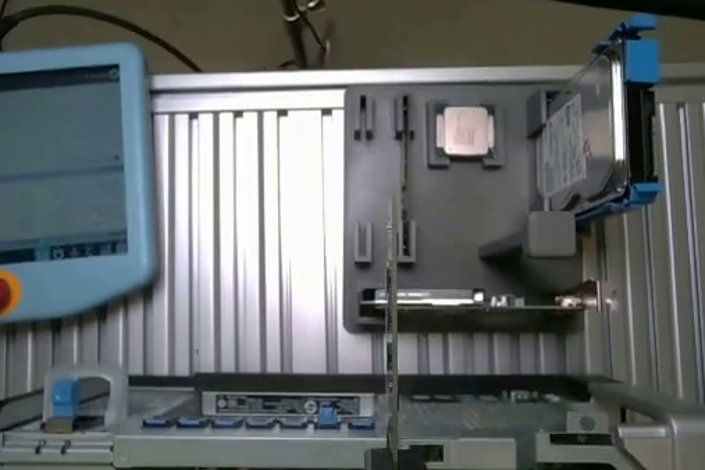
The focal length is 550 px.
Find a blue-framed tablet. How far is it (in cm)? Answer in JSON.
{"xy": [31, 157], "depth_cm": 45.4}
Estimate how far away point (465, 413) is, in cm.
37.3
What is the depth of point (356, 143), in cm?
48.1
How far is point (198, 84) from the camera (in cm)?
49.2
